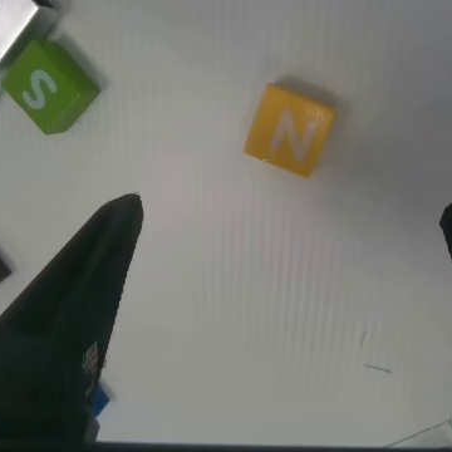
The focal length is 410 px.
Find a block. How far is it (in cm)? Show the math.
Position in the image: (49, 86)
Opposite edges: (23, 109), (74, 62)
Apparent size = sqrt((74 - 23)^2 + (109 - 62)^2) = 69 px
Real size: about 3.1 cm
Depth = focal length * real size / apparent size = 410 * 3.1 / 69 = 18.4 cm
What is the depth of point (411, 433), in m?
0.214
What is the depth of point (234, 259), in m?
0.202
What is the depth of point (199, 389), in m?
0.233
